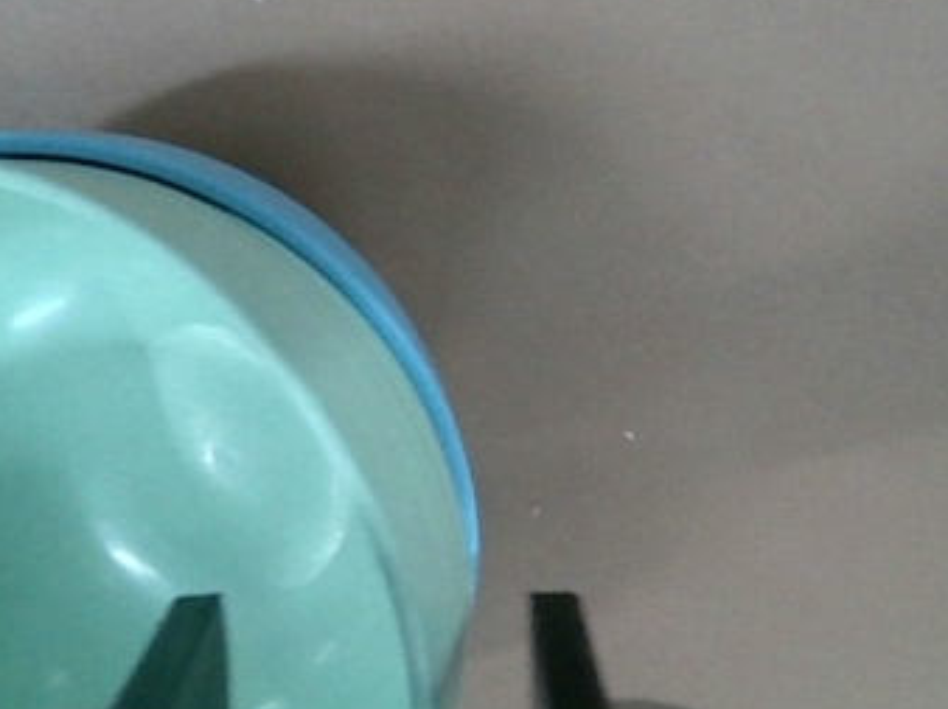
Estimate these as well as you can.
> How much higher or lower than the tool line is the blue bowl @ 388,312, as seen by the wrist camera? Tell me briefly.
5.1 centimeters up relative to the gripper axis.
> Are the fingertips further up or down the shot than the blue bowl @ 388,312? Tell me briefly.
The fingertips are further down in the shot.
